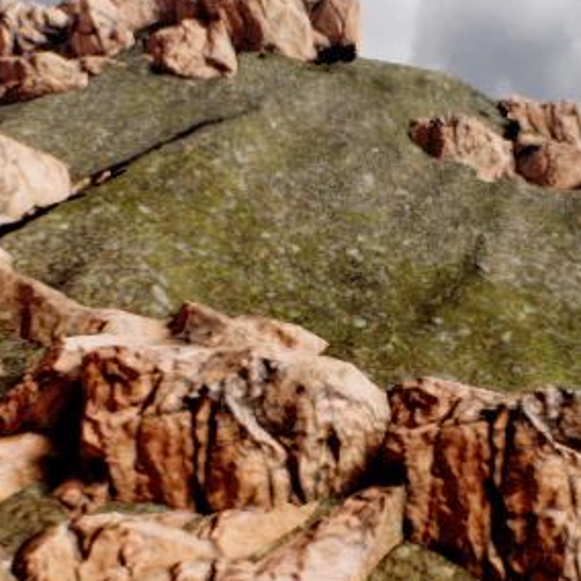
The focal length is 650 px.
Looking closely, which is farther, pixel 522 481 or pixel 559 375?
pixel 559 375

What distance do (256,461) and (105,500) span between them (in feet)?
26.3

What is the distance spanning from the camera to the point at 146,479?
34.9 metres

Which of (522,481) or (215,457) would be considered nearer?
(522,481)

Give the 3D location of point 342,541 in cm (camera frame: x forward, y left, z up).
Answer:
(3030, -258, -1205)

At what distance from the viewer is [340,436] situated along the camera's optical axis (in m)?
35.7

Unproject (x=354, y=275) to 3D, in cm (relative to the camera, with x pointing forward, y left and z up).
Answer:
(6173, -638, 123)

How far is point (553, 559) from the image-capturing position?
27.3 metres

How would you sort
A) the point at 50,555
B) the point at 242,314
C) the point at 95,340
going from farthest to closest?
the point at 242,314
the point at 95,340
the point at 50,555

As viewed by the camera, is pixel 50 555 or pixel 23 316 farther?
pixel 23 316

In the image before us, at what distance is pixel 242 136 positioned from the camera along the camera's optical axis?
81.7 metres

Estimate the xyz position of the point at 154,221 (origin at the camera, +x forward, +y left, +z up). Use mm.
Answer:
(63517, 12048, 5978)

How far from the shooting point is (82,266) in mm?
56173

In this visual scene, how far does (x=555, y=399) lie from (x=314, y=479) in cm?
1393

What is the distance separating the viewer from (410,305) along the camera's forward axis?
56349 millimetres

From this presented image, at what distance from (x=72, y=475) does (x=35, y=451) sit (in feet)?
10.2

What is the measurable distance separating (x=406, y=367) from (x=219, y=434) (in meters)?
18.1

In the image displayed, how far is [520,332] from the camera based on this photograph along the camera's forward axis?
52.0 m

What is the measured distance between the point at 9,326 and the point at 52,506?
19.6m

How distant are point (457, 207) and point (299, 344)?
3487 centimetres

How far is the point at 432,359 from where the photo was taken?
4875cm

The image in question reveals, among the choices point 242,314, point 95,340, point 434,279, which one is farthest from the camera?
point 434,279

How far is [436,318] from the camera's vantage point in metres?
54.2
